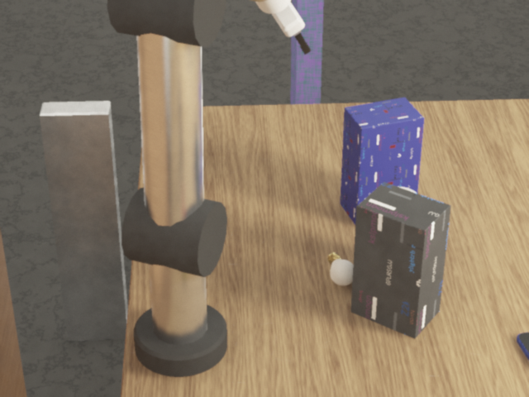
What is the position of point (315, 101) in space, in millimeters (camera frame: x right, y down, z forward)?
(124, -238, 2761)

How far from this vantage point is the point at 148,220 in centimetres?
132.4

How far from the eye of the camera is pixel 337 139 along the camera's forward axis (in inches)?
75.06

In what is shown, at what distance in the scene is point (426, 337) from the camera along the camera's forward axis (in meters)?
1.480

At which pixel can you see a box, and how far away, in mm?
(379, 150), 1627 mm

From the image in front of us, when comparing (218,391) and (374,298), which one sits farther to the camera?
(374,298)

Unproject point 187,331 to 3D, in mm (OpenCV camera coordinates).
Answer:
(-96, 165, 1405)

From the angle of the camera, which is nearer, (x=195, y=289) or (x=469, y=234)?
(x=195, y=289)

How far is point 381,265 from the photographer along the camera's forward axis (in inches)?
57.04

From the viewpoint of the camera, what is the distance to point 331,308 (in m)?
1.528

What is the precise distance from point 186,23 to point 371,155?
533 mm

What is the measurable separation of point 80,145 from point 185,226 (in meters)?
1.269

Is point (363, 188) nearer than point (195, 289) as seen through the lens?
No

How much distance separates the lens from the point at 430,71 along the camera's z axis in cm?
408.6

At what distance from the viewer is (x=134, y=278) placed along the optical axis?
5.201 ft

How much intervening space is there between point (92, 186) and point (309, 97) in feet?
1.885

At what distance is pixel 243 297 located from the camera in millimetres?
1549

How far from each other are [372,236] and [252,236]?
0.282 m
